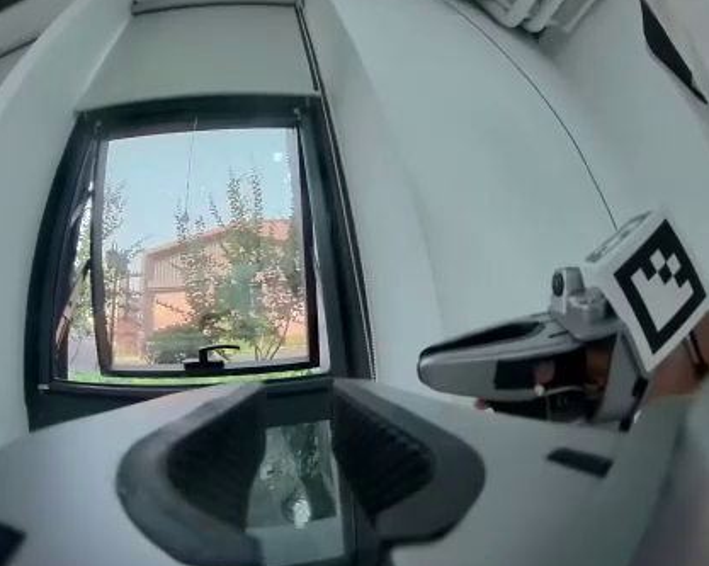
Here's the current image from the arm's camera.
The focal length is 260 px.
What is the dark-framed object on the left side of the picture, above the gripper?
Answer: A window
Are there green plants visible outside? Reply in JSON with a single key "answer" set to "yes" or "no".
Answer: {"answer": "yes"}
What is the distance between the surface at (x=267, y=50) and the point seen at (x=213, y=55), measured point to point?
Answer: About 18.2 cm.
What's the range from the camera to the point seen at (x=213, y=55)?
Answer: About 53.5 cm.
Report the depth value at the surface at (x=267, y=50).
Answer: About 60.6 cm.
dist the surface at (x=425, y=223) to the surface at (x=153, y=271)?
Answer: About 70.7 cm.
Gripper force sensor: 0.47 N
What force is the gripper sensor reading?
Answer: 0.47 N
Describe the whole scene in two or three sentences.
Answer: A gripper's dark, ridged jaws are at the bottom of the view, facing a dark-framed window set between pale walls. Through the glass there are leafy plants, a reddish building and a pale blue sky. On the right is another grey device with a black-and-white patterned marker on it.
